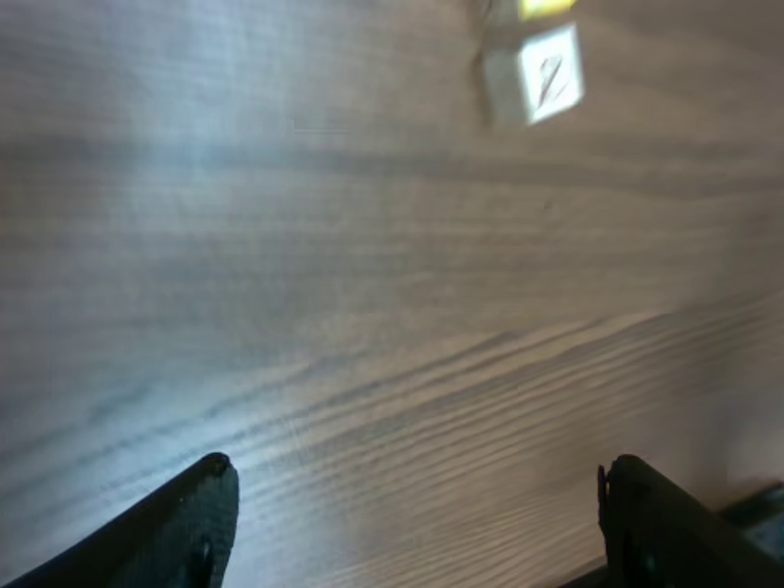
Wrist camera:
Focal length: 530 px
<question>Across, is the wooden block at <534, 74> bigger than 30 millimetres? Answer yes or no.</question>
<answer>Yes</answer>
